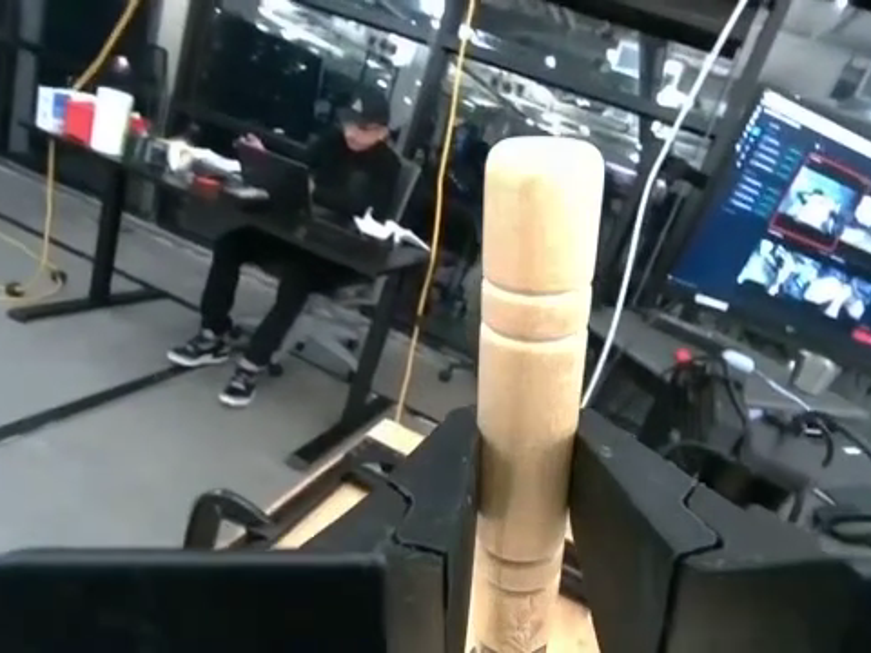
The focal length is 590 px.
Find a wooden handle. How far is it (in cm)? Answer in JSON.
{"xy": [545, 171], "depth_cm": 7.6}
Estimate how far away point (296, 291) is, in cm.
245.7
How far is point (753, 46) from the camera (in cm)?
291.7
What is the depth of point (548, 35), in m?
3.485
